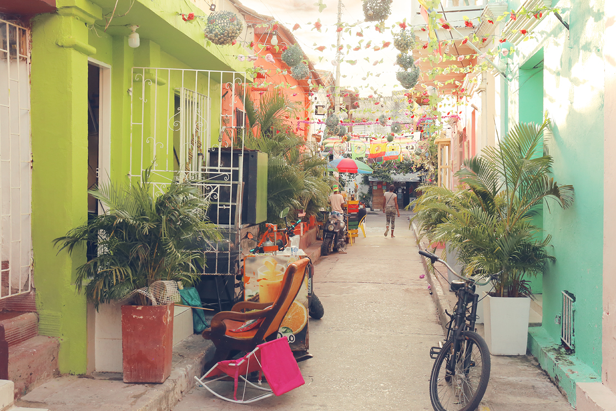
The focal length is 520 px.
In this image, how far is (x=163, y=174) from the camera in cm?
695

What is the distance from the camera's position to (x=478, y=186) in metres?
5.61

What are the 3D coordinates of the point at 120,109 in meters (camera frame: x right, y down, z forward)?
(-2.12, -1.09, 5.88)

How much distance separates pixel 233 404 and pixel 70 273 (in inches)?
67.8

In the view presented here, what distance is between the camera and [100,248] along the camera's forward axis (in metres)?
4.93

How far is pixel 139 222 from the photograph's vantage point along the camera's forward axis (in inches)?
160

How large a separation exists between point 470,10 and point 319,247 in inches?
274

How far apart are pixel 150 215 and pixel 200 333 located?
6.77ft

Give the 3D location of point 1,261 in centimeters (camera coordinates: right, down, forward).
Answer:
(-250, 46, 426)

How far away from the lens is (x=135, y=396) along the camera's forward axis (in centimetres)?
391

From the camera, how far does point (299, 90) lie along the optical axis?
18.3m

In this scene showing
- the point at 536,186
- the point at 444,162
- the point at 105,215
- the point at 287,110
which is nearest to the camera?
the point at 105,215

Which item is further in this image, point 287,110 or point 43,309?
point 287,110

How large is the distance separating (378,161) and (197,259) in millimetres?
30075

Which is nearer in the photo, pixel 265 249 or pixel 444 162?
pixel 265 249

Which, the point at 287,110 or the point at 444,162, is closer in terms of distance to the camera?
the point at 287,110

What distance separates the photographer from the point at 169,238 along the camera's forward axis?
4.15 metres

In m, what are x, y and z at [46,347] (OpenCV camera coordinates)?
(-2.07, 1.12, 4.15)

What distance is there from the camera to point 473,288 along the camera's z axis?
4138 millimetres

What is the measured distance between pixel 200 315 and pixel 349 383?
188cm

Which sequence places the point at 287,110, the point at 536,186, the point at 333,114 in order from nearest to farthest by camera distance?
the point at 536,186
the point at 287,110
the point at 333,114

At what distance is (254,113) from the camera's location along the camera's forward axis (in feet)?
30.5

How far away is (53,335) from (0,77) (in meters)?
2.13
